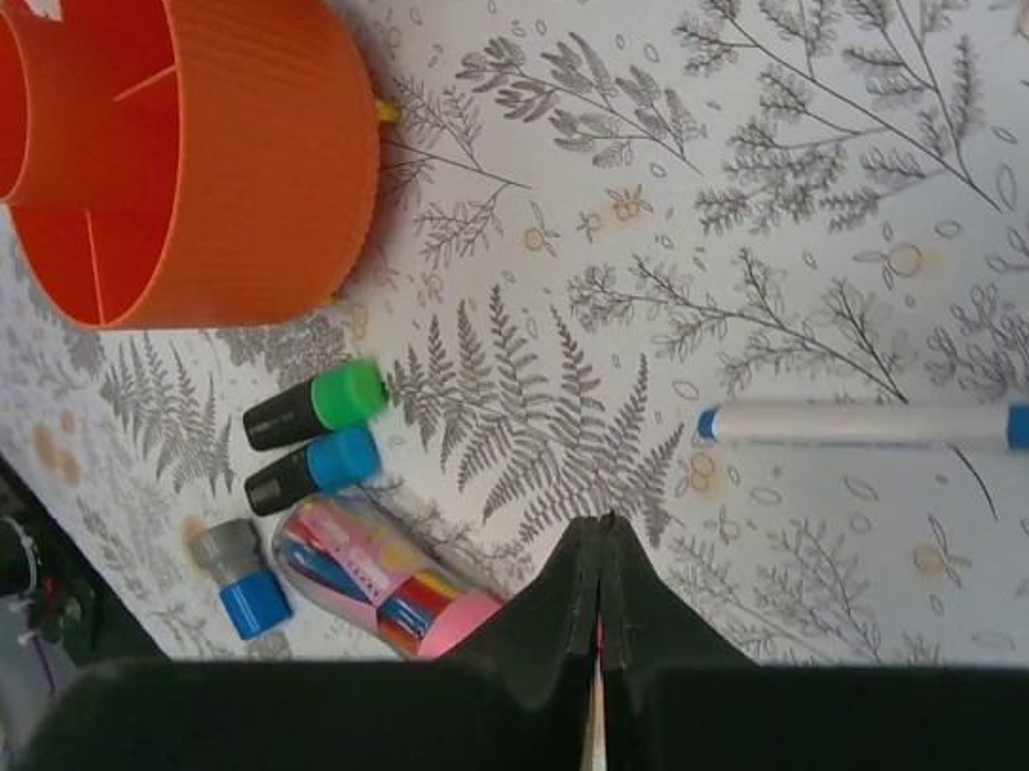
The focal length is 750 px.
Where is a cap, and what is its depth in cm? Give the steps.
Pixel: (348, 394)
Endpoints: (337, 369), (360, 423)
Span in the image = sqrt((360 - 337)**2 + (423 - 369)**2) = 59 px
True span ~ 2.6 cm
Depth = focal length * true span / span in the image = 750 * 2.6 / 59 = 33.1 cm
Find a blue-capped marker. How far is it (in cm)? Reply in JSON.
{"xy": [1022, 426], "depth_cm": 19.8}
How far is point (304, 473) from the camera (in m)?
0.365
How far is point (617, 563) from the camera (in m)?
0.113
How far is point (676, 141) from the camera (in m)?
0.244
